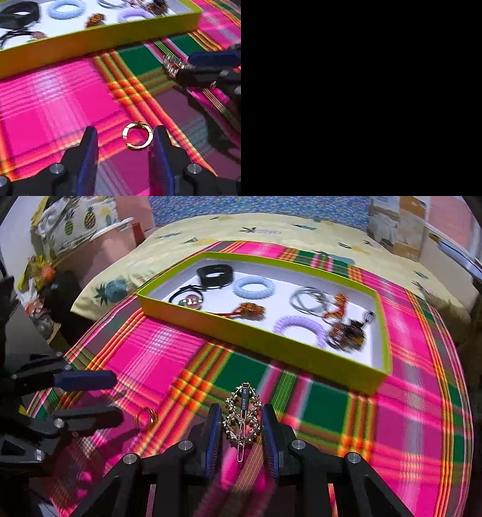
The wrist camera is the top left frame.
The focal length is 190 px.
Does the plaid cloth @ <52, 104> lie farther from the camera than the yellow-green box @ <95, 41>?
No.
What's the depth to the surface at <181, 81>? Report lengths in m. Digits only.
0.170
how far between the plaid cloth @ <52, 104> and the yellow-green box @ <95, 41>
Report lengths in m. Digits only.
0.076
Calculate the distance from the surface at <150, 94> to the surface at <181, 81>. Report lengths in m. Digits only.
0.030
